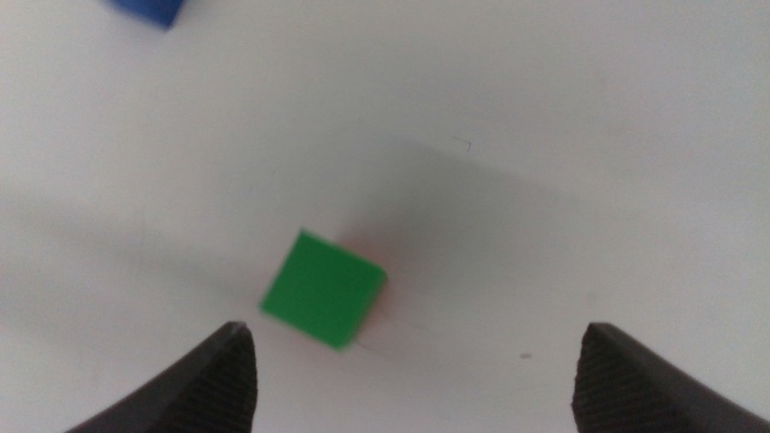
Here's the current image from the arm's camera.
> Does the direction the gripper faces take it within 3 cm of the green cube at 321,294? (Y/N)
N
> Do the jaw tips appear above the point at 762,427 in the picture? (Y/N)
Y
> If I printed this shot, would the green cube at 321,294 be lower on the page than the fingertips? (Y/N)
N
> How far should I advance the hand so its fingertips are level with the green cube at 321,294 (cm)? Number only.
15.2
